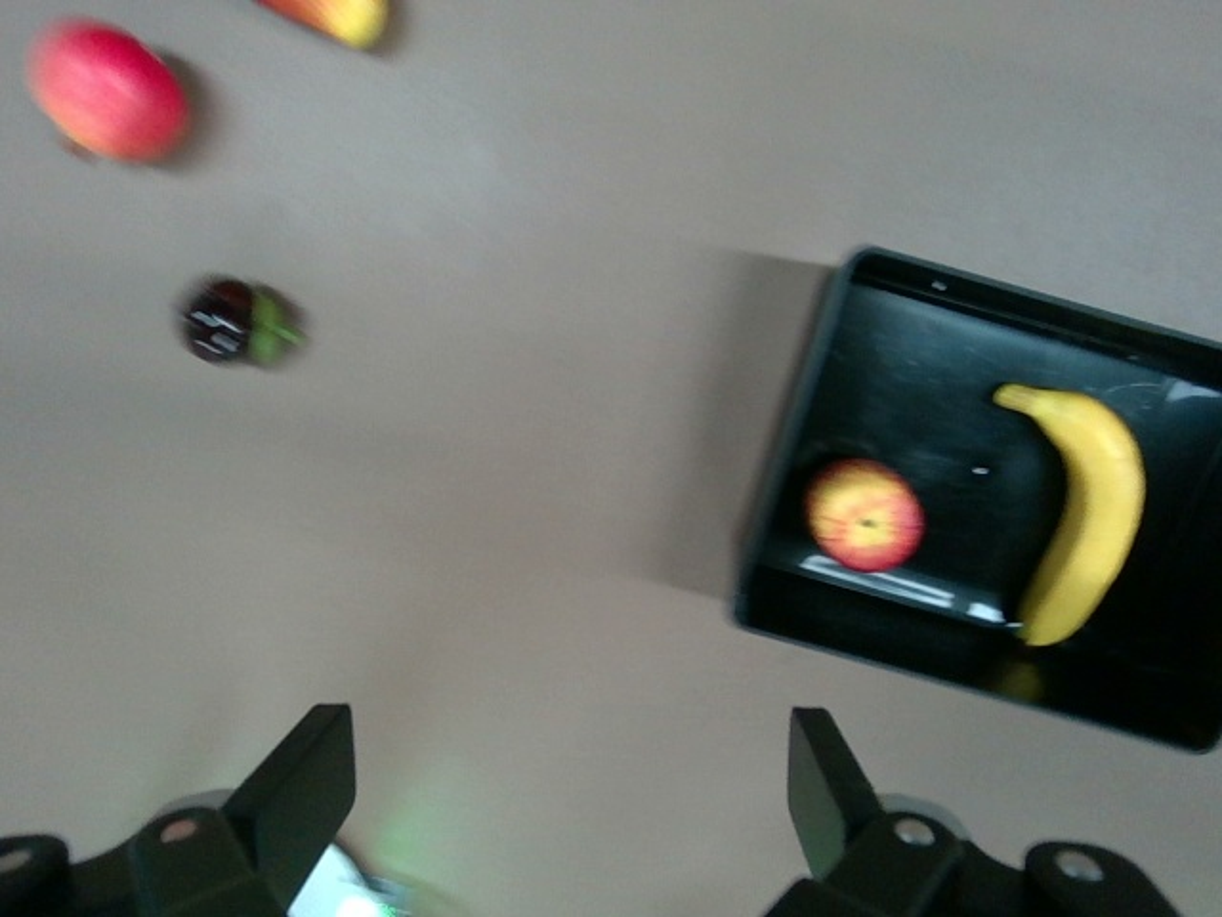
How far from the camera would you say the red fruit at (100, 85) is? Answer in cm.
~44.8cm
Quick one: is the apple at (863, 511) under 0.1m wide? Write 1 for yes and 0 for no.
1
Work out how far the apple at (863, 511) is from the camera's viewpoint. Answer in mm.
~474mm
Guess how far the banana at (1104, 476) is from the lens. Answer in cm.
~48.8cm
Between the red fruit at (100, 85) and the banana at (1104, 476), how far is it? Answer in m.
~0.685m
